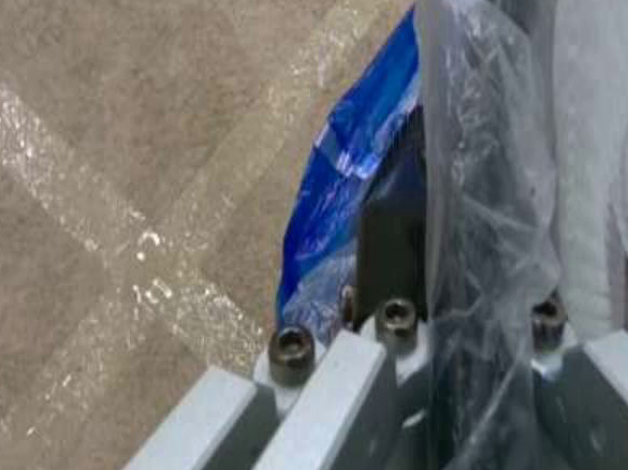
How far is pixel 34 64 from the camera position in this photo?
0.469 meters

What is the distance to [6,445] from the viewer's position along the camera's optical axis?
37.6 cm

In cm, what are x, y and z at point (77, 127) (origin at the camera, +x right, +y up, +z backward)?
(-19.0, 6.7, -45.6)

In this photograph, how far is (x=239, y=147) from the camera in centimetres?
47.2

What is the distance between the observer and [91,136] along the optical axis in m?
0.454

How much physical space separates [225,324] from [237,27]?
0.733 feet

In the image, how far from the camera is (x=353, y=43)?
1.739 ft

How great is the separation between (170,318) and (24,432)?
0.103m

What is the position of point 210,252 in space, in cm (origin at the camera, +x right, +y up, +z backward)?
(-7.9, -1.0, -43.7)

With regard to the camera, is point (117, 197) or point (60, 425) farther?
point (117, 197)

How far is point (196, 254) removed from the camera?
0.435m

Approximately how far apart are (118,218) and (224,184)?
0.083 m

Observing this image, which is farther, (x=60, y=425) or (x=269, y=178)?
(x=269, y=178)

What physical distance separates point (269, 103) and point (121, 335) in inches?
7.64

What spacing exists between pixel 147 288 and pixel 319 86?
0.207 metres

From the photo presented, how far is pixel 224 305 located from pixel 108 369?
8.5cm

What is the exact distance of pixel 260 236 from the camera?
44.6 centimetres

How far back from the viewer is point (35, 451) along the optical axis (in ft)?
1.237

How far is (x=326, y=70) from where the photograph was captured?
51.3 centimetres

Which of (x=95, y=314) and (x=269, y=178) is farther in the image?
(x=269, y=178)

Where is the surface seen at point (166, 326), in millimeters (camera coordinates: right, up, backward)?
(-106, -50, -414)
